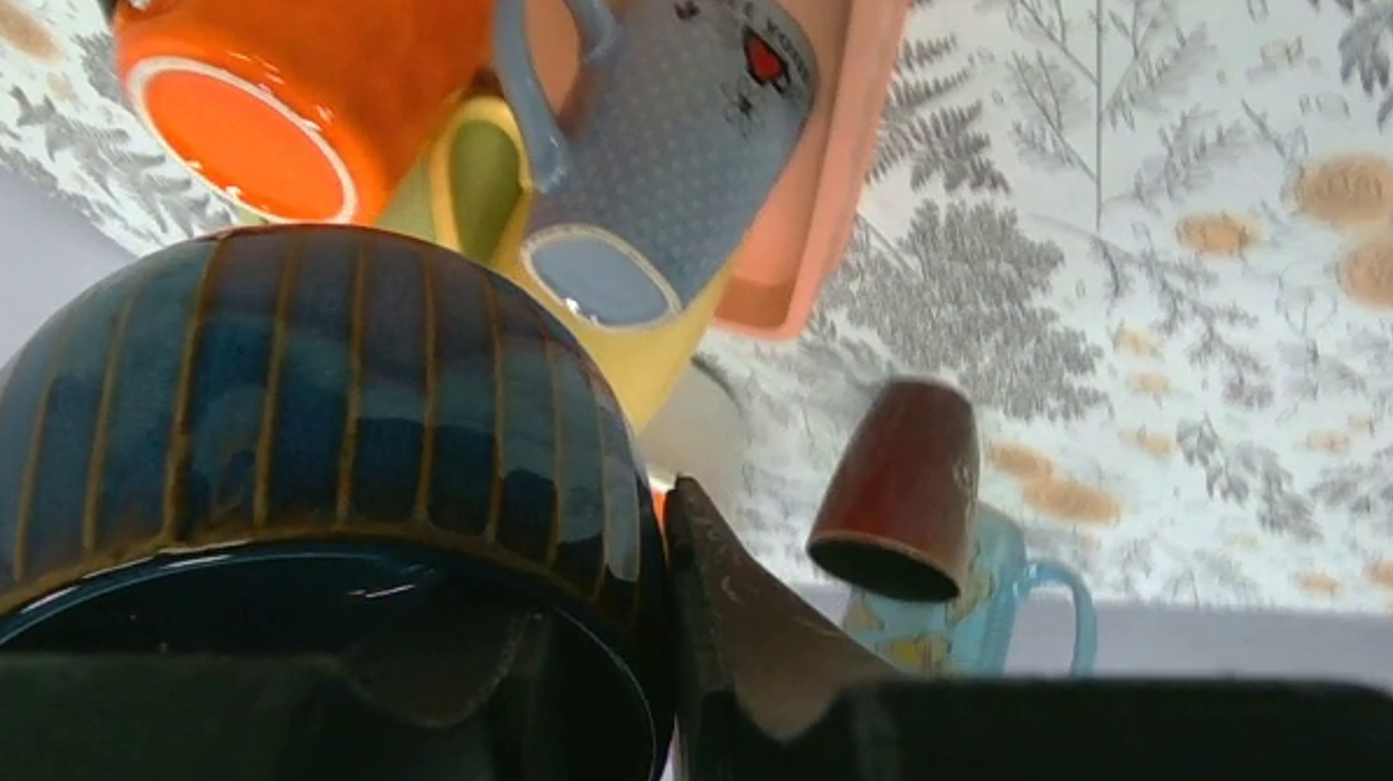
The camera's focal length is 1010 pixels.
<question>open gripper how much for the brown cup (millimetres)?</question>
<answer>approx. 59 mm</answer>
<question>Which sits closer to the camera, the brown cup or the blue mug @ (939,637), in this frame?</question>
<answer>the brown cup</answer>
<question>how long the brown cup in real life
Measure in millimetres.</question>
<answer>approx. 97 mm</answer>
